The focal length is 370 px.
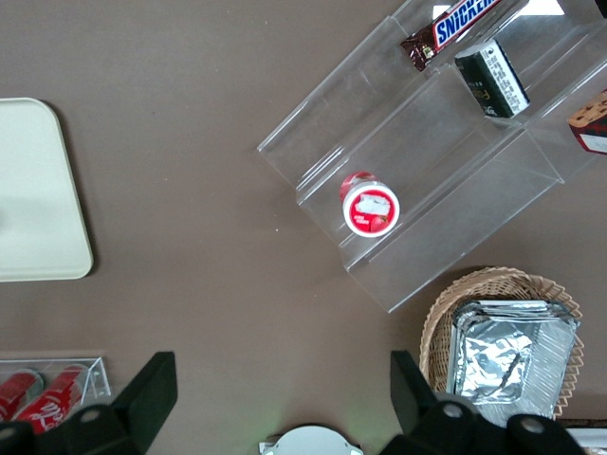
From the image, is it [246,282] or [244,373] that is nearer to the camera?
[246,282]

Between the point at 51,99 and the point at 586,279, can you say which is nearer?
the point at 51,99

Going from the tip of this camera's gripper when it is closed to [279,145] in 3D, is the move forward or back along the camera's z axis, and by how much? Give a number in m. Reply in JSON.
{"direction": "forward", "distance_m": 0.351}

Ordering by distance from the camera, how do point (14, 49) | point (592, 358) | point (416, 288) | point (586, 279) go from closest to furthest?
point (416, 288) < point (14, 49) < point (586, 279) < point (592, 358)

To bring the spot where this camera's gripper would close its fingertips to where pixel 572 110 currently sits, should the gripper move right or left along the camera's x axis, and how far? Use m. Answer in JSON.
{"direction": "right", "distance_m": 0.264}

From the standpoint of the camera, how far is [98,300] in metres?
0.58

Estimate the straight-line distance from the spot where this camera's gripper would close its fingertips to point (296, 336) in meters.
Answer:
0.47

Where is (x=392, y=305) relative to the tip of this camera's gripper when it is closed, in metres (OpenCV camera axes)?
(0.106, 0.035, 0.261)

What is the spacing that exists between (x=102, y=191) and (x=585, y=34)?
0.67 m

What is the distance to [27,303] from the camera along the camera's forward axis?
0.59 meters

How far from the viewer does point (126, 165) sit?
516 mm

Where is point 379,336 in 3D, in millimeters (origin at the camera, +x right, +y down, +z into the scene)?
(119, 180, 603)

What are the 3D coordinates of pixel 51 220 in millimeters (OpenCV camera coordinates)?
(-383, -12, 541)

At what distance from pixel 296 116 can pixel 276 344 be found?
0.37 metres

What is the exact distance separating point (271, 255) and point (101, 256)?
26.3 centimetres

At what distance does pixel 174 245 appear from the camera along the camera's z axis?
55.4 cm

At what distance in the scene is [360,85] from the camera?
48.1cm

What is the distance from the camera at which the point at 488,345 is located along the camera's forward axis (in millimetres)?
543

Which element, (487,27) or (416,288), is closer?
(416,288)

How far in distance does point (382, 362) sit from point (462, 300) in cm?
18.1

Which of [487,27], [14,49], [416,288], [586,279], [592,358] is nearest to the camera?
[416,288]

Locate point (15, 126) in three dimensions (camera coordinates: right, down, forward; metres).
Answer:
(-0.403, -0.140, 0.499)

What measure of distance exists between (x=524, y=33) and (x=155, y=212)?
1.808ft

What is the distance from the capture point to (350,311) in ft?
1.93

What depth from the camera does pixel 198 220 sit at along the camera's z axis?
1.777 feet

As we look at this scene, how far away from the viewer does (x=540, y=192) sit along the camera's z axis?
0.37 metres

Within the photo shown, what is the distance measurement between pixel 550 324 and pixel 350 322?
28.8 cm
